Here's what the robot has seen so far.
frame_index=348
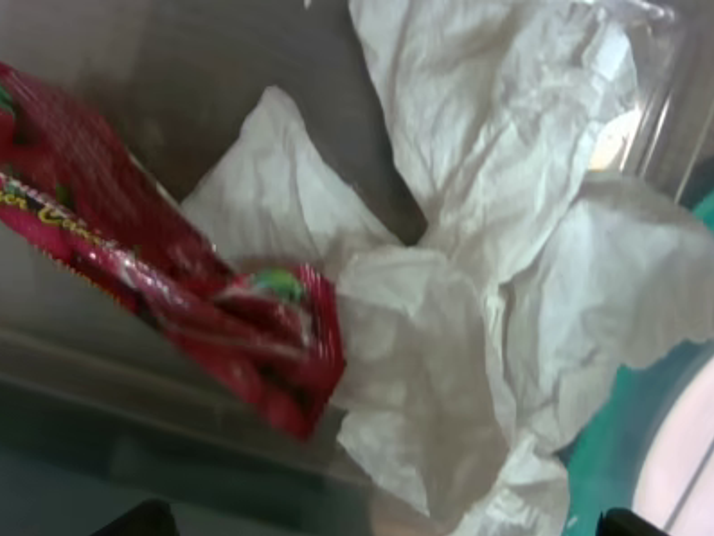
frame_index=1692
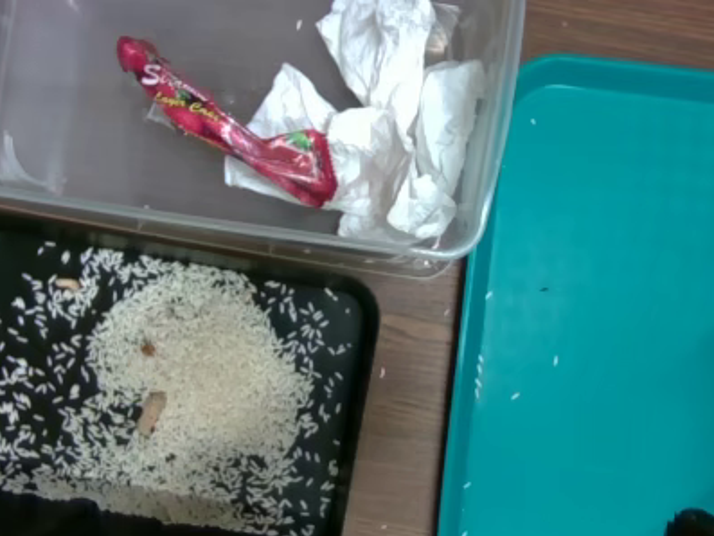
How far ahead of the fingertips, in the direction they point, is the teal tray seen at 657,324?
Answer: Around 276 mm.
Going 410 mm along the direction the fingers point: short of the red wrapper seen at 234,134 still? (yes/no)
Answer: No.
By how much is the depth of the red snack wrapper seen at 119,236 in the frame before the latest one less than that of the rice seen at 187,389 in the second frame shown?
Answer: 222 mm.
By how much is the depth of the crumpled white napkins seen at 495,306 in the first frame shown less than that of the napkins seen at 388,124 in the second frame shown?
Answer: 173 mm.
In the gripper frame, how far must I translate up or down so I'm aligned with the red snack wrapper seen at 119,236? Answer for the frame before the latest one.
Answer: 26 mm up.
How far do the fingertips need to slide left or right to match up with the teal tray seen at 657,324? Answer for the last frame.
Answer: 177 mm right.
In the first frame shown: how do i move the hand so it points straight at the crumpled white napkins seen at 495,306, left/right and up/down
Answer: 30 mm right; 6 mm up.
